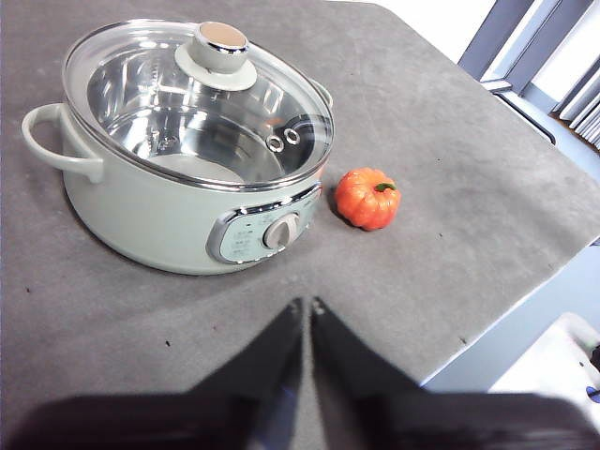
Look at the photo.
Prompt: From the camera's perspective, is 'to the right of the lid seen at (x=192, y=128)' a wrong description of where the short green stem seen at (x=382, y=187) is?
Response: No.

Prompt: Sweeping your gaze from the left side of the picture, which of the short green stem seen at (x=382, y=187) or the lid seen at (x=192, y=128) would you notice earlier?
Response: The lid.

